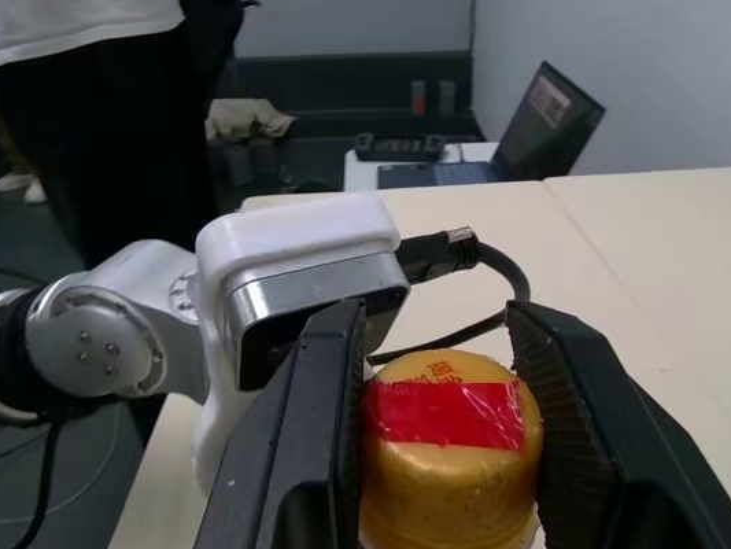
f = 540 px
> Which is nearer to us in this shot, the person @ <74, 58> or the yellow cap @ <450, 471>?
The yellow cap is nearer the lens.
